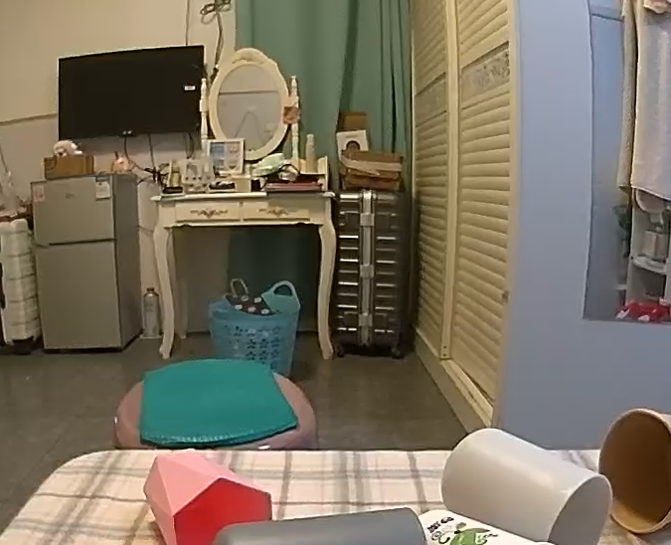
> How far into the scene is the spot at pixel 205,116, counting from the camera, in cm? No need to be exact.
280
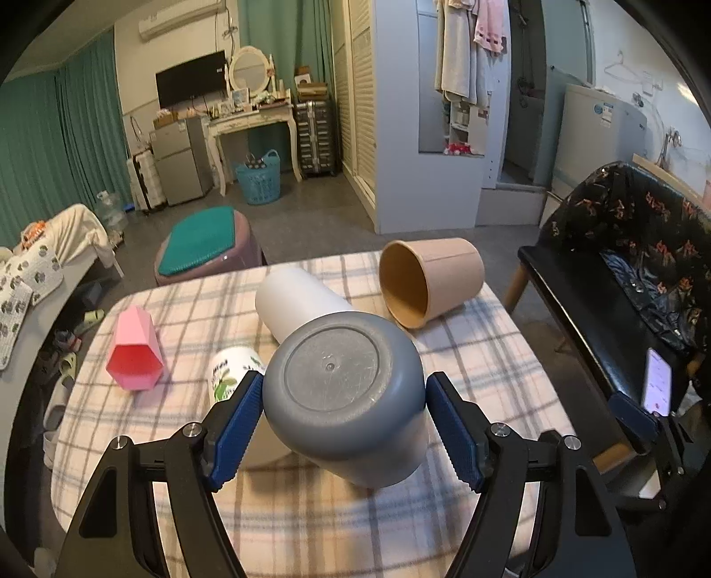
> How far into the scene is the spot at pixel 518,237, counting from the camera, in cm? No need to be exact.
142
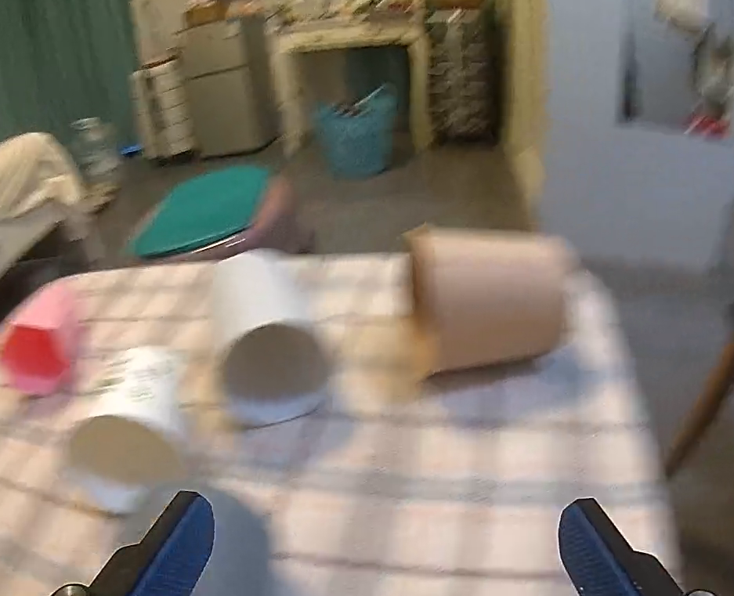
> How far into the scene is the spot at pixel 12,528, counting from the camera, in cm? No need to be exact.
22
